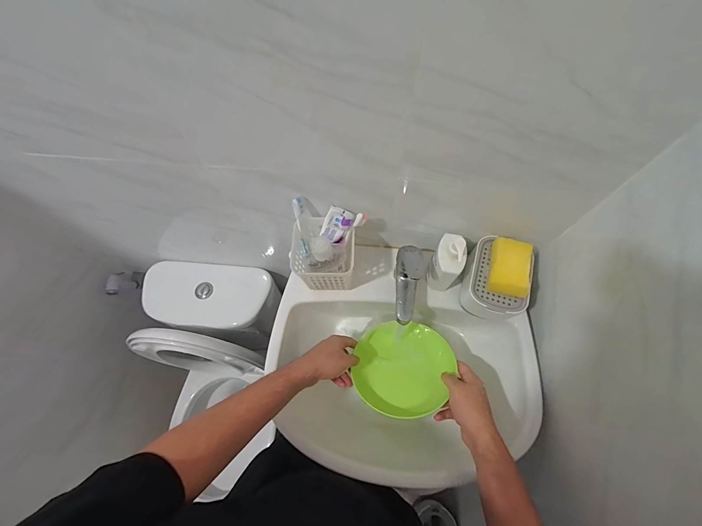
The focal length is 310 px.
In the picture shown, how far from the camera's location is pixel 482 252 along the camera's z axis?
1.857ft

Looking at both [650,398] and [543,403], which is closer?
[650,398]

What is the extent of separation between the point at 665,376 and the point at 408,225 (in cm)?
39.6

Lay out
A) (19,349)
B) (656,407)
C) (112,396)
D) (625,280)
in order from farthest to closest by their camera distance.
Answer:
1. (112,396)
2. (19,349)
3. (625,280)
4. (656,407)

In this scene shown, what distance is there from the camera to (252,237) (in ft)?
3.111

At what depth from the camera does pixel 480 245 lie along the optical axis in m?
0.571

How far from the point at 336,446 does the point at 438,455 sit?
20.2cm

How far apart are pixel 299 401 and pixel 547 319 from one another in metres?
0.502

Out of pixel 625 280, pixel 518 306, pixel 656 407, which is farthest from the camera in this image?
pixel 518 306

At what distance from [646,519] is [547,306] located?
30.1 cm

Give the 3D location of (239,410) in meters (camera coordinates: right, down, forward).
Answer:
(-0.148, 0.196, 0.414)

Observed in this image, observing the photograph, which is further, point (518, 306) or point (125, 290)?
point (125, 290)

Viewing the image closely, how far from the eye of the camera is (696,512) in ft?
0.972

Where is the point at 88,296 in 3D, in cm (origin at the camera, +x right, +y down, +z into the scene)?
(-72.1, 9.1, 86.1)

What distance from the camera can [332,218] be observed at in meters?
0.531

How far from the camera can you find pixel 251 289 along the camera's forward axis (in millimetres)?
811

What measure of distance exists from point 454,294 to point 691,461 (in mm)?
355

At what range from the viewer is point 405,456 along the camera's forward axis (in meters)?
0.618

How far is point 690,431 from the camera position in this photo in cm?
30.7

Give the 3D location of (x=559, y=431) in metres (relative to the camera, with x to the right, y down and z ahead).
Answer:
(0.325, 0.262, 0.486)

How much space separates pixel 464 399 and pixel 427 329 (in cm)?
16.5

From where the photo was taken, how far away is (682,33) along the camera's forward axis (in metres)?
0.300

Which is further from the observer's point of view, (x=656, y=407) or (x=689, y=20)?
(x=656, y=407)
